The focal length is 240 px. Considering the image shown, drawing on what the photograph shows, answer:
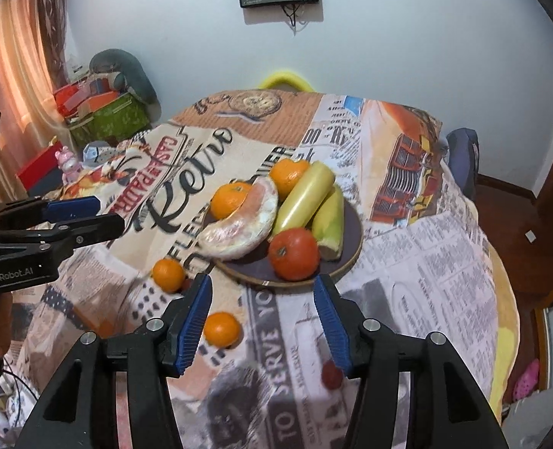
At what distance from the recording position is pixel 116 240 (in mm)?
290

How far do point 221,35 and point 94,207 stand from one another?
1.317 meters

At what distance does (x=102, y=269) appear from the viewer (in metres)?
0.251

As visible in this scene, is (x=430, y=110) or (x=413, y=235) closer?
(x=413, y=235)

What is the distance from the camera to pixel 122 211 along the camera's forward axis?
324 mm

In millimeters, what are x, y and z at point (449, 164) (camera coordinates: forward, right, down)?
(1002, 946, -322)

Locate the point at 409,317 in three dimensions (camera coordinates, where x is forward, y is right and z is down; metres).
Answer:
(0.199, 0.136, 0.094)

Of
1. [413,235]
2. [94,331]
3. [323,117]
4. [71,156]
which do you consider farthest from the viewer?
[71,156]

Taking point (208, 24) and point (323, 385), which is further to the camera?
point (208, 24)

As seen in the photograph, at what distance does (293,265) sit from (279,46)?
1253mm

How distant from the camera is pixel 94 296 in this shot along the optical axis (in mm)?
219

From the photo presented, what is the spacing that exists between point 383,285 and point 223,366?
177 millimetres

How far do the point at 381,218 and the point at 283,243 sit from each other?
159mm

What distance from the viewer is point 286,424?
142mm

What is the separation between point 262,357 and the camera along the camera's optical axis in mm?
186

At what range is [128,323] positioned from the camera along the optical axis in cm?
20.1

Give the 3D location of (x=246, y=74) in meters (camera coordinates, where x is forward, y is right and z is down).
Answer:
(1.139, -0.157, -0.852)

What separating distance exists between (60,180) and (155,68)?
968 mm

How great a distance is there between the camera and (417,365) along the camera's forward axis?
60 millimetres

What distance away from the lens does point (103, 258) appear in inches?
10.41

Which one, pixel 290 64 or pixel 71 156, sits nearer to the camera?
pixel 71 156

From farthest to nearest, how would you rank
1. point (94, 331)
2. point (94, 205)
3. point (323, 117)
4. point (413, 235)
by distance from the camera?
1. point (323, 117)
2. point (413, 235)
3. point (94, 331)
4. point (94, 205)

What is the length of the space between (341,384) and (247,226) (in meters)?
0.177
